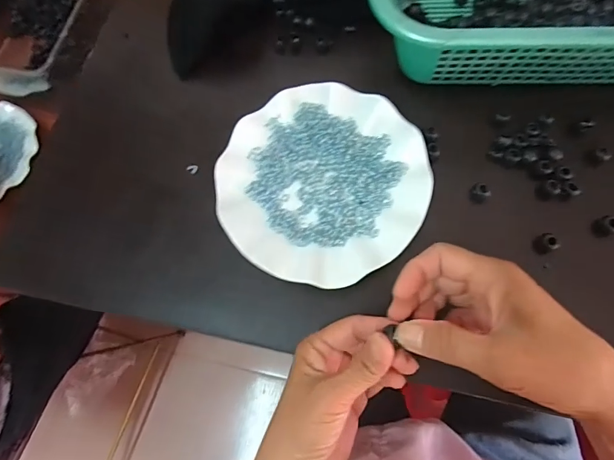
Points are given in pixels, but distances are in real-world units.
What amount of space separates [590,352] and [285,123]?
29.4cm

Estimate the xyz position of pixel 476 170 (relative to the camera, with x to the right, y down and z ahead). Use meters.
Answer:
(0.160, -0.056, 0.363)

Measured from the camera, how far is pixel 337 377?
10.35 inches

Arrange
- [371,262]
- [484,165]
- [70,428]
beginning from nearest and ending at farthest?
[371,262], [484,165], [70,428]

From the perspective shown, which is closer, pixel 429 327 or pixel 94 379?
pixel 429 327

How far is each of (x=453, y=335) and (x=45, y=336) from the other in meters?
0.678

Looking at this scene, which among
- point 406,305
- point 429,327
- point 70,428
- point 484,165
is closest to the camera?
point 429,327

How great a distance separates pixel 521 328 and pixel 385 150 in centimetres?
19.9

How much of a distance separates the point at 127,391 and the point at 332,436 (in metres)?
0.978

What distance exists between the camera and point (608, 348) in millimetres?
214

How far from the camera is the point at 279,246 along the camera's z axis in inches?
13.63

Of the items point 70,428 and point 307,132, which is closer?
point 307,132

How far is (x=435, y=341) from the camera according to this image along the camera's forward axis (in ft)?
0.774

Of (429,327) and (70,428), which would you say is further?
(70,428)

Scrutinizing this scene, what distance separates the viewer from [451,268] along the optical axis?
0.830ft

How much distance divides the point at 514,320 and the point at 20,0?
0.922 metres

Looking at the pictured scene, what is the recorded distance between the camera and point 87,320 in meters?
0.725

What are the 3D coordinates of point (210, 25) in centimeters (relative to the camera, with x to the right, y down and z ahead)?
(-10.2, -22.0, 42.4)

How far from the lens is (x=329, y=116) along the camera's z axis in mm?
374

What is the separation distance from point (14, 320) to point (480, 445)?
70.2 cm

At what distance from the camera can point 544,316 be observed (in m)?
0.217

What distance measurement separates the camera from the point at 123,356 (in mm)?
1081

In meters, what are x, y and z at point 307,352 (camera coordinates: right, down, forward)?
(0.002, 0.085, 0.286)
